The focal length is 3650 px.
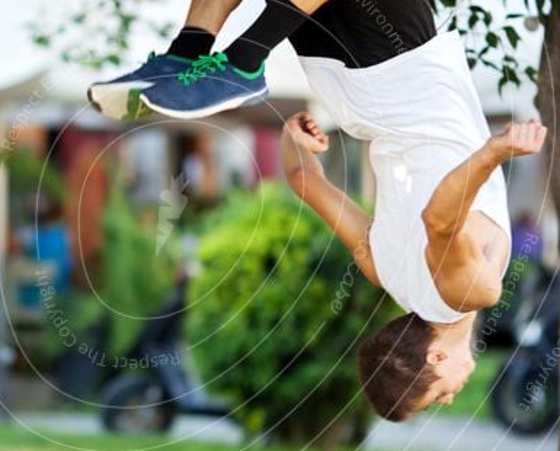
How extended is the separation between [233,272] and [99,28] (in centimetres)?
695

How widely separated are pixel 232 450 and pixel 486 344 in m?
10.7

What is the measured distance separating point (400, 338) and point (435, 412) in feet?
62.8

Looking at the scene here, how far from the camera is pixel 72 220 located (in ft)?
135

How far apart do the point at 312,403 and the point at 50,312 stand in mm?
5199

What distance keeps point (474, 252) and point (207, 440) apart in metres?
16.6

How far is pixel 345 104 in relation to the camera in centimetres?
1134

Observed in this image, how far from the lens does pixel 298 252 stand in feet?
81.9

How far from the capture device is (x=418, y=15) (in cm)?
1102

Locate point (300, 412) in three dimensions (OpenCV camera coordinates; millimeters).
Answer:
(141, 1296, 25335)

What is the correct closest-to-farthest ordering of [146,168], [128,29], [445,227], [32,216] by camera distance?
[445,227] → [128,29] → [32,216] → [146,168]

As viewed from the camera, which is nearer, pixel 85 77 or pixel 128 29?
pixel 128 29

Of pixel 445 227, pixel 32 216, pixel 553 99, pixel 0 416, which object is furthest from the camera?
pixel 32 216

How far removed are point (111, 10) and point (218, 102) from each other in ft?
31.4

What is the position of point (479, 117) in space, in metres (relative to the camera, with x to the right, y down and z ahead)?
(0.62, -0.33, 11.32)

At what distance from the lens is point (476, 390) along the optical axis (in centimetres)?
3353

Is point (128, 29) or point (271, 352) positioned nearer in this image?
point (128, 29)

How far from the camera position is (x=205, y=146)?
5291 centimetres

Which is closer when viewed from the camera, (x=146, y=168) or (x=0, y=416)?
(x=0, y=416)

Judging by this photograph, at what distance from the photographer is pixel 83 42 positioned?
70.1 feet

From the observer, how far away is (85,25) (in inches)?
779

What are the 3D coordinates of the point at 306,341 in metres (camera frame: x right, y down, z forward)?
(0.18, 0.78, 24.59)

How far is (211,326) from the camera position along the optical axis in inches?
1026
